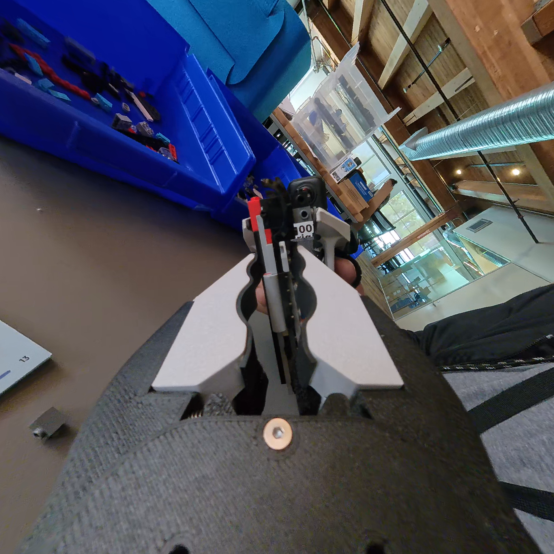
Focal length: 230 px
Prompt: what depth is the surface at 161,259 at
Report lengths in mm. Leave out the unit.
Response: 220

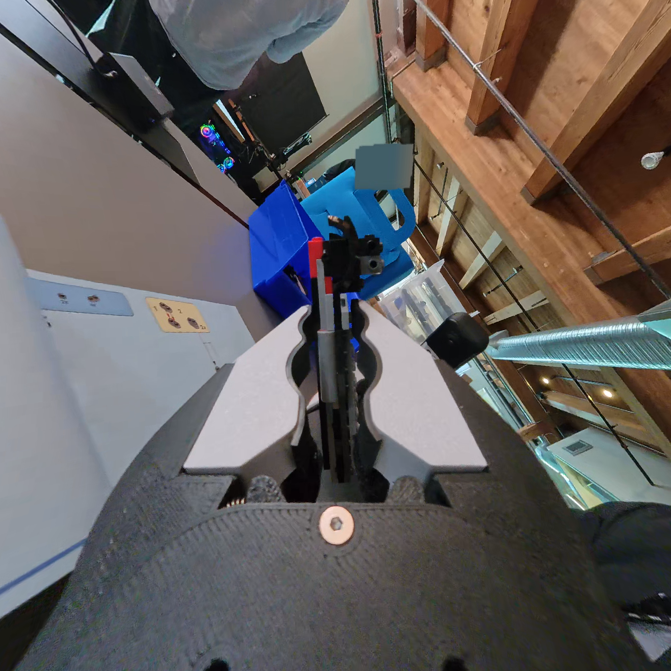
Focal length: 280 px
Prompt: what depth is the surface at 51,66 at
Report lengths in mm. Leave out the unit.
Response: 252

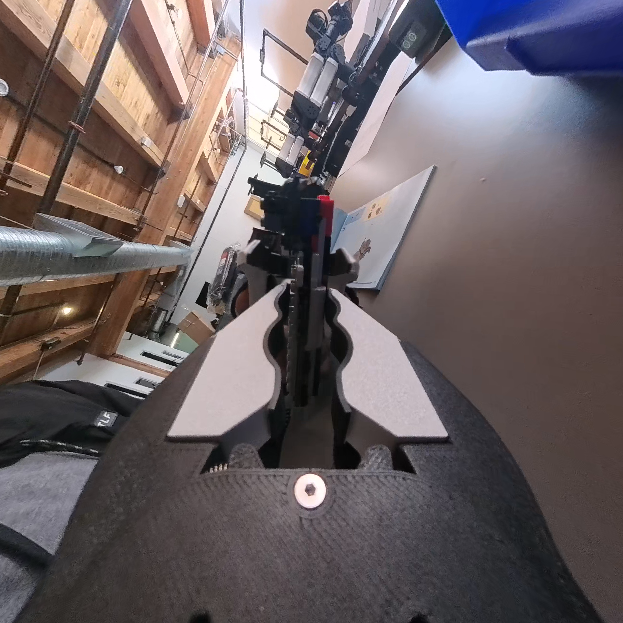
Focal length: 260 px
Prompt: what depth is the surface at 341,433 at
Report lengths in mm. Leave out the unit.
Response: 78

